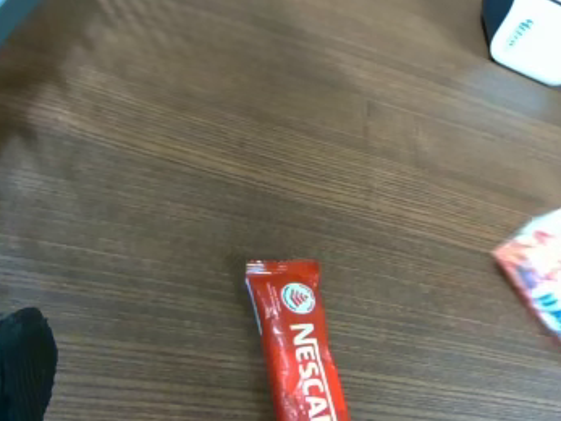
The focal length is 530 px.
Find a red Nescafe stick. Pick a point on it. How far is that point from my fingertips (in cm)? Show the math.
Where the fingertips would meet: pixel (320, 335), depth ≈ 9.5 cm
Red Nescafe stick: pixel (280, 279), depth ≈ 22.2 cm
Ahead = object depth − fingertip depth = 22.2 − 9.5 = 12.7 cm
Right of the fingertips ≈ -1.8 cm
Down from the fingertips ≈ 2.1 cm
Total distance = √(ahead² + right² + down²) = √(12.7² + (-1.8)² + 2.1²) = 13.0 cm
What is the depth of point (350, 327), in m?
0.23
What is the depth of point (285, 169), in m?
0.28
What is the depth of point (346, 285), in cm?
24.8
